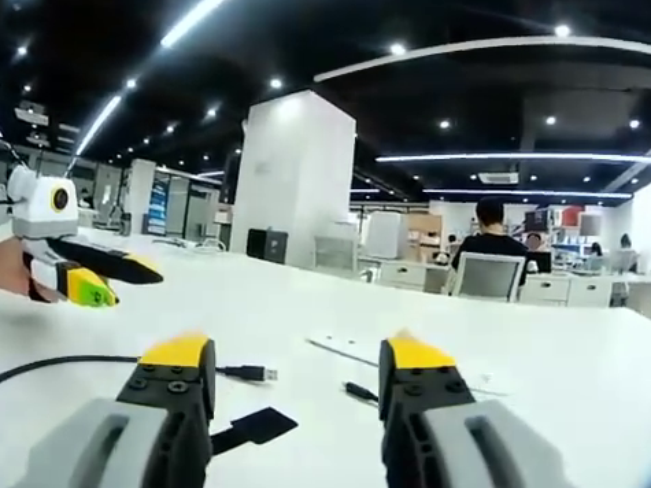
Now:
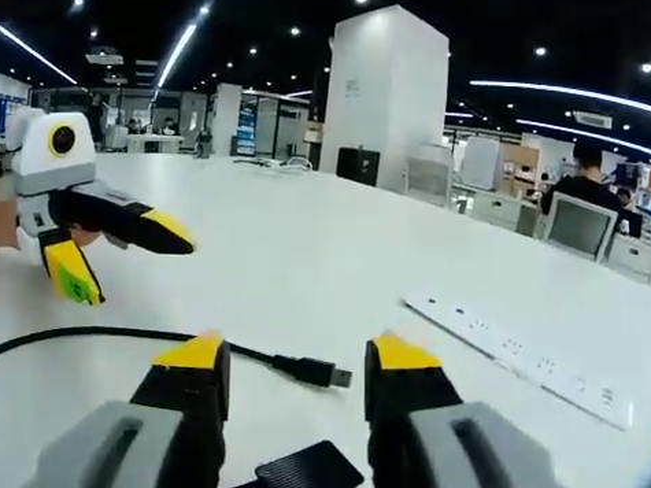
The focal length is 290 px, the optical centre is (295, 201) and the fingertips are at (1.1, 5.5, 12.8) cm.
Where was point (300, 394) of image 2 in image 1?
[246, 387]
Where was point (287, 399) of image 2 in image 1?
[239, 390]
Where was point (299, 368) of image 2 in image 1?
[242, 372]
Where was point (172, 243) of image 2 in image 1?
[147, 276]
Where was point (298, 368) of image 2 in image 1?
[241, 371]
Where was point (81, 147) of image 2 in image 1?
[71, 207]
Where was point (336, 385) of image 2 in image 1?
[268, 380]
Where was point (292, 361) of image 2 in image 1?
[236, 368]
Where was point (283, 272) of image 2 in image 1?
[218, 324]
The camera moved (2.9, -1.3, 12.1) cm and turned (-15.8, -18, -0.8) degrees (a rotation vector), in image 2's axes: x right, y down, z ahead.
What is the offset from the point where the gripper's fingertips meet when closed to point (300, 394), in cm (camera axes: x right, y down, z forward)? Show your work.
In image 1: (246, 387)
Lens distortion: too large to triangulate
Estimated depth ≈ 15.0 cm
Right of the camera ≈ 0.4 cm
Down from the camera ≈ 11.9 cm
Offset = (right, down, depth) − fingertips = (0.4, 11.9, 15.0) − (1.1, 5.5, 12.8) = (-0.7, 6.4, 2.2) cm
Between the fingers? no
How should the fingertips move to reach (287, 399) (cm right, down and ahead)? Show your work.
In image 1: (239, 390)
Lens distortion: significant, but it mostly cancels in the depth
Without the rotation = (239, 390) rotated by (15.8, 18, 0.8) degrees = (331, 290)
Disparity in y = 290 − 399 = -109 px
Pixels from centre = 290 − 201 = 89 px
Depth = (focal length × move down − pixels from centre × move ahead) / disparity = (290 × (-1.3) − 89 × 12.1) / (-109) = (-377 − 1076.9) / (-109) = -1453.9 / (-109) = 13.3 cm
Right of the camera ≈ -0.4 cm
Down from the camera ≈ 11.0 cm
Offset = (right, down, depth) − fingertips = (-0.4, 11.0, 13.3) − (1.1, 5.5, 12.8) = (-1.5, 5.5, 0.5) cm
Between the fingers? no
